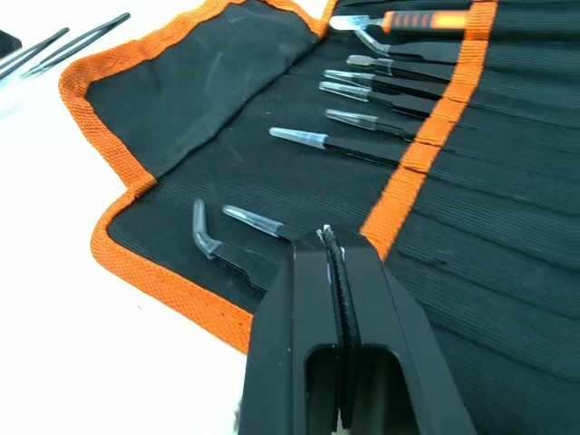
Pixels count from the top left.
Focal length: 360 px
From where the picture was taken, the orange strip at column 427, row 150 is about 124 mm away.
In this image, the depth of point column 71, row 196 is roughly 147 mm.
Looking through the camera, point column 110, row 380 is about 93 mm away.
The Euclidean distance from point column 110, row 380 to the orange strip at column 427, row 150 measures 121 mm.
The camera depth at point column 80, row 173 is 157 mm.
Point column 438, row 200 has a depth from the camera of 110 mm.
The picture puts point column 562, row 286 at a depth of 89 mm.
